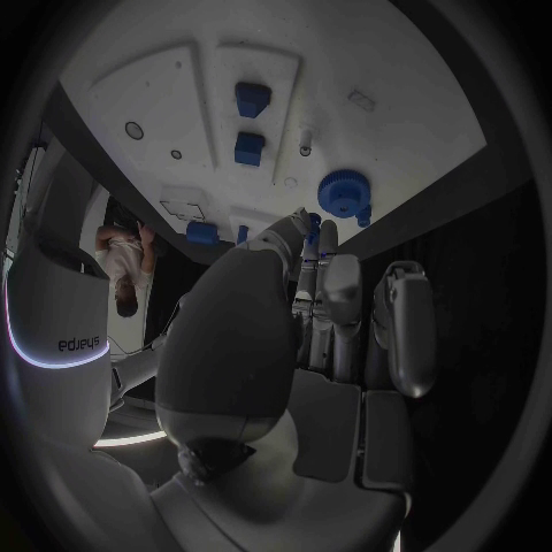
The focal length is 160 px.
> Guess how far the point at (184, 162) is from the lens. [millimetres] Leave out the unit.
134
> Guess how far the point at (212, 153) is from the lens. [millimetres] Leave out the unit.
129
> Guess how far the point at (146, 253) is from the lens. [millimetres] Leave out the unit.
957
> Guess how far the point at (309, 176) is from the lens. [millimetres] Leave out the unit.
154
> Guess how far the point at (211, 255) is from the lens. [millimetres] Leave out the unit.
546
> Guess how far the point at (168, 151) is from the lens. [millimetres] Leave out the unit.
116
